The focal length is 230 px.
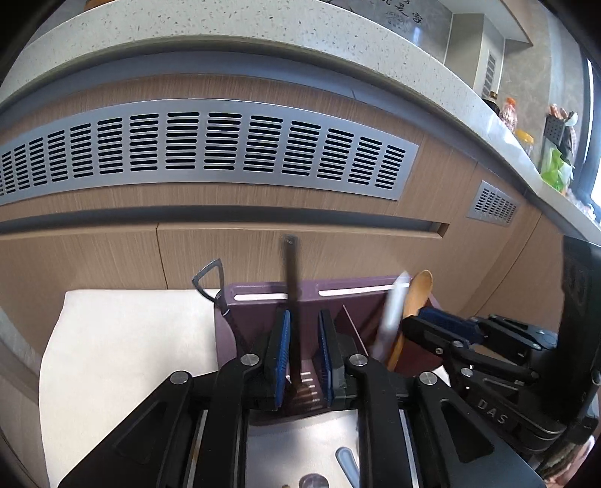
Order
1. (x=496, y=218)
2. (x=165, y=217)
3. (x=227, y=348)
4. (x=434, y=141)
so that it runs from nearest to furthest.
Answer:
(x=227, y=348)
(x=165, y=217)
(x=434, y=141)
(x=496, y=218)

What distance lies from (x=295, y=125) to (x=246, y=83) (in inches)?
2.38

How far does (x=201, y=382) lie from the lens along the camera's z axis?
0.069 m

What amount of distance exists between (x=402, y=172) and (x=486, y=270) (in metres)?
0.569

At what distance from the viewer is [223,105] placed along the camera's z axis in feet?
0.520

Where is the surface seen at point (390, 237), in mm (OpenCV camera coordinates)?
(130, -25, 318)

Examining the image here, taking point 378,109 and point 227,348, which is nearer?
point 227,348

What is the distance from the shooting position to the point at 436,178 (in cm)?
27.5

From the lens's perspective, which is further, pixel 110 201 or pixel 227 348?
pixel 110 201

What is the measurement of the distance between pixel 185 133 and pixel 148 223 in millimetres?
108

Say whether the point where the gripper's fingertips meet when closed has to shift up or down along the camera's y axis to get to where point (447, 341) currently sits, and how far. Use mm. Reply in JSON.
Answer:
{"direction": "down", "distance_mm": 30}

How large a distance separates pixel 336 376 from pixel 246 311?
0.293ft

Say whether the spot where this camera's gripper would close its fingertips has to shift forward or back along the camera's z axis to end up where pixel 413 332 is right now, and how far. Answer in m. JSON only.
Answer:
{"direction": "forward", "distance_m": 0.041}

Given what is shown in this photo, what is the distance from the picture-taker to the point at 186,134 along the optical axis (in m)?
0.163

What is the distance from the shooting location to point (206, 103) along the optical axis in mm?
152

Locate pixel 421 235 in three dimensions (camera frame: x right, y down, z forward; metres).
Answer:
(0.197, -0.030, 0.343)

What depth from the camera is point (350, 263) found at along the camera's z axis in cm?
32.8

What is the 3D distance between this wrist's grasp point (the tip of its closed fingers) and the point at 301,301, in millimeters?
25

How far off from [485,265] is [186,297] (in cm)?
74.3

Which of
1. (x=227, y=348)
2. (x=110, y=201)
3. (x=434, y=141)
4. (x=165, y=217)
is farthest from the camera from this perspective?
(x=434, y=141)

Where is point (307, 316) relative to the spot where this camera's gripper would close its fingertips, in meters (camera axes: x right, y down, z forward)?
(0.005, 0.011, 0.037)

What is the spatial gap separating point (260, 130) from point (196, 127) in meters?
0.058

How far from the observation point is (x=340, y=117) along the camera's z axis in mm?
194

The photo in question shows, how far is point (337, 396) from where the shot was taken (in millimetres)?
65

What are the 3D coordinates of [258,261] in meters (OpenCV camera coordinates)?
(-0.052, 0.010, 0.279)

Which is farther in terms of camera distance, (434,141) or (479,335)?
(434,141)

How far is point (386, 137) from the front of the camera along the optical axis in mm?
219
